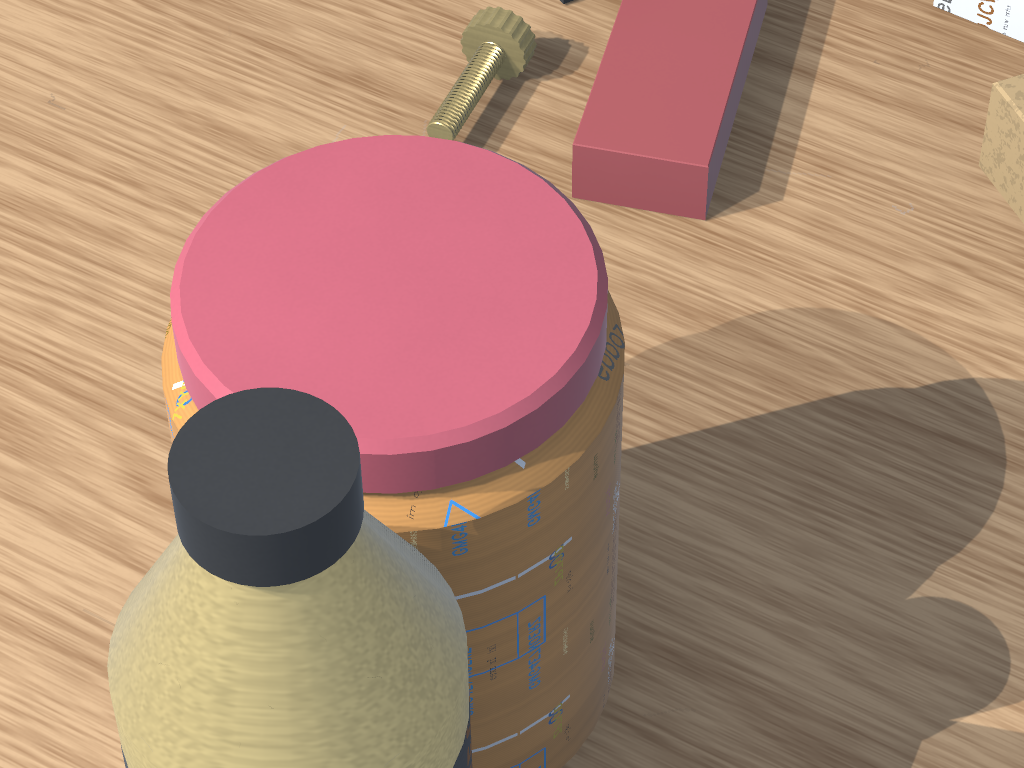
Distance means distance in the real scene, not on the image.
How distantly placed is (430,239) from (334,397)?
0.141 feet

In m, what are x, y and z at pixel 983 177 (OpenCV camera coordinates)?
(0.123, -0.054, 0.694)

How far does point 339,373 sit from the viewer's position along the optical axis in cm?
48.3

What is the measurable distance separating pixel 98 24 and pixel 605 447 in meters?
0.29

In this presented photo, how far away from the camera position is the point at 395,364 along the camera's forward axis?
484 mm

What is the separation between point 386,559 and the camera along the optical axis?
435mm

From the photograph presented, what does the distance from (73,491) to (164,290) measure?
2.63 inches

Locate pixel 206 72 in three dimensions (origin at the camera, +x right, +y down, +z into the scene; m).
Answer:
(-0.083, -0.085, 0.723)

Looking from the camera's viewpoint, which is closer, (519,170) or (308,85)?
(519,170)

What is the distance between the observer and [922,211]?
686 mm

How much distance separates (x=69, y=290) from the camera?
670 mm

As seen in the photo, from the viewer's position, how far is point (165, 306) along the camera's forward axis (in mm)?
666

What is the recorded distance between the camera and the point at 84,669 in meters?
0.59

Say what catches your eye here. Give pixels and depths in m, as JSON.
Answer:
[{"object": "bolt", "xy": [488, 57], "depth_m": 0.707}]

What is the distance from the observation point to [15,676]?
1.943ft

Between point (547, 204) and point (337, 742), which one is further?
point (547, 204)

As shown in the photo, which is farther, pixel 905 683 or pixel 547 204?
pixel 905 683
